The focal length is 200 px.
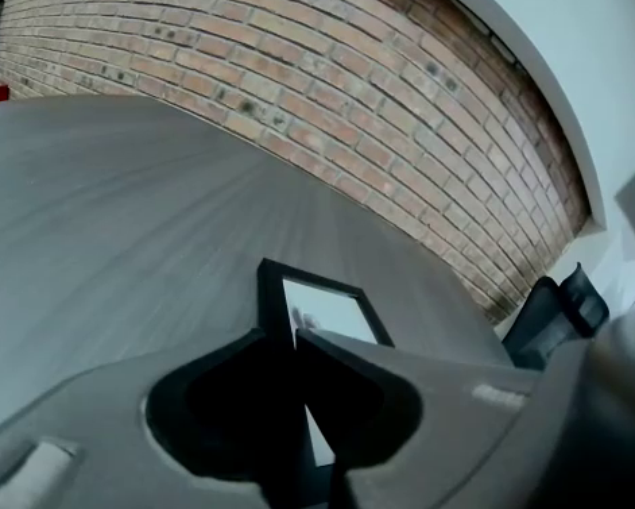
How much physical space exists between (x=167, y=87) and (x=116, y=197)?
0.603 m

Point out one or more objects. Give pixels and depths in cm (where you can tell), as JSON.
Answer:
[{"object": "black chair", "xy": [556, 313]}, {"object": "brick wall", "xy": [302, 65], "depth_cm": 41.2}]

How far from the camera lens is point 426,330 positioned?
27.4 centimetres

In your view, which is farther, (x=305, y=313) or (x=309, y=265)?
(x=309, y=265)

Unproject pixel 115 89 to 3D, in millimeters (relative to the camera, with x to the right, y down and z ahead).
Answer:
(-703, -581, 368)

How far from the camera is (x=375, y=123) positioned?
501mm

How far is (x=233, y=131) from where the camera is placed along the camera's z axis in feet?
1.644

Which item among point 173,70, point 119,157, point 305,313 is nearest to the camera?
point 305,313

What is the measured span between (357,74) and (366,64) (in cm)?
3.9

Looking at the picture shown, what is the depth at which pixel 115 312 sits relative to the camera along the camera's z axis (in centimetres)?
8.3

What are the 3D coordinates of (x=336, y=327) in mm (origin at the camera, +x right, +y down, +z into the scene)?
(15, 54, 150)

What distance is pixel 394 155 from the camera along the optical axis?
54.9cm

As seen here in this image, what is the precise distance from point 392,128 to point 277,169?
35.3 centimetres

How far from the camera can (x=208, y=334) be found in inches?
4.51

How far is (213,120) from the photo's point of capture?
18.89 inches

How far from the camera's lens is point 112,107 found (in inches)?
9.44

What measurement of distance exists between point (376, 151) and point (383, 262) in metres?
0.357

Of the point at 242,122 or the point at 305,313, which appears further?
the point at 242,122
